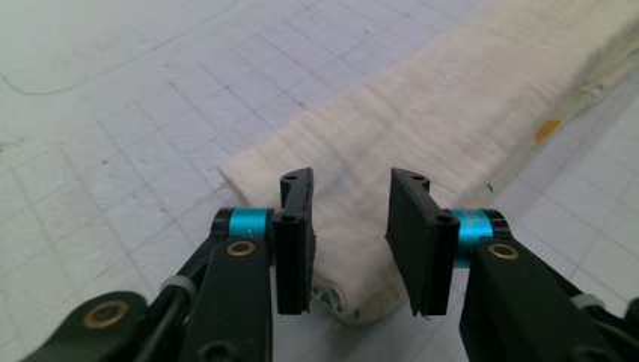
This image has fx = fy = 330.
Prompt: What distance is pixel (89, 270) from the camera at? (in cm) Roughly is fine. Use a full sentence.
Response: Pixel (89, 270) sits 12 centimetres from the camera.

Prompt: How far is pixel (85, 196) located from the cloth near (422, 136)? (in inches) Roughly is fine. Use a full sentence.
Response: The estimated distance from the cloth near (422, 136) to pixel (85, 196) is 6 inches.

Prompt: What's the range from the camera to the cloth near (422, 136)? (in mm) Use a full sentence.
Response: Measured from the camera, the cloth near (422, 136) is 137 millimetres away.

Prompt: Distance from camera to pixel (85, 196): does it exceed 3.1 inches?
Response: Yes.

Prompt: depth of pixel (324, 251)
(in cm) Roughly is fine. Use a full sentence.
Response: Pixel (324, 251) lies at roughly 10 centimetres from the camera.

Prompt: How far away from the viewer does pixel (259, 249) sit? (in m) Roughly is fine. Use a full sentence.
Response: The estimated depth of pixel (259, 249) from the camera is 0.07 metres.

